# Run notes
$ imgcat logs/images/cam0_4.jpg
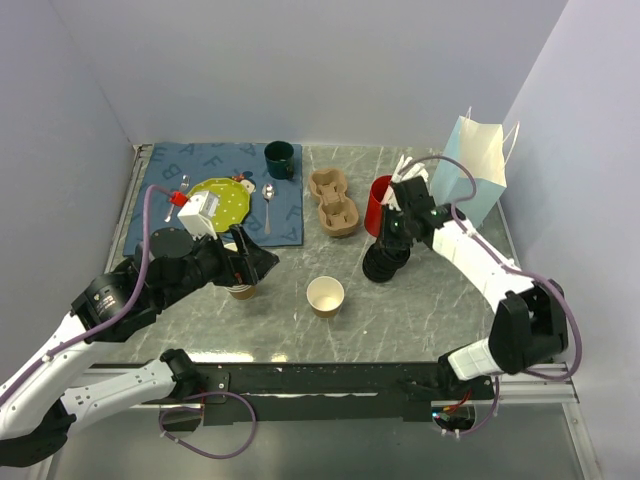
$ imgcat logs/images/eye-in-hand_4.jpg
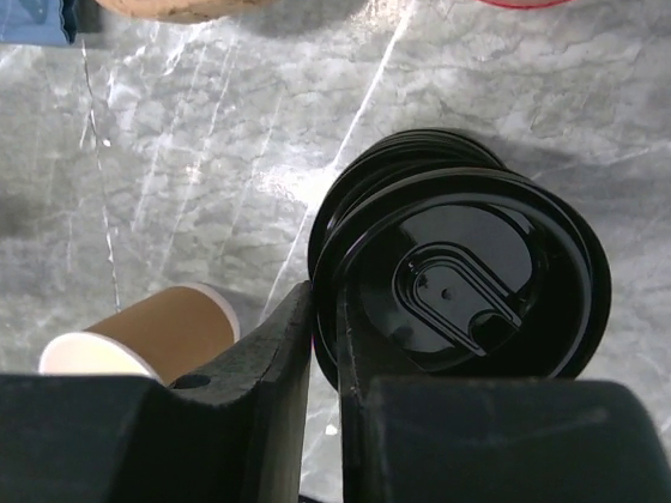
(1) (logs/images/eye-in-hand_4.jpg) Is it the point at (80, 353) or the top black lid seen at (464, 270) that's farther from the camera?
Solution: The point at (80, 353) is further.
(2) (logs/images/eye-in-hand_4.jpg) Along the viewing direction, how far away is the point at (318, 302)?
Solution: 14.2 cm, roughly.
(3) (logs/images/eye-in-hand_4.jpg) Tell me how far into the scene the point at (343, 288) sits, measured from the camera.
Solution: Around 14.2 cm.
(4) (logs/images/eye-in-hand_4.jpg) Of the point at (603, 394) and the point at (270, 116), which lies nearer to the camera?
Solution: The point at (603, 394) is nearer.
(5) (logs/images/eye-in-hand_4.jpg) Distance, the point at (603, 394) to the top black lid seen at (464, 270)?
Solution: Close to 11.2 cm.
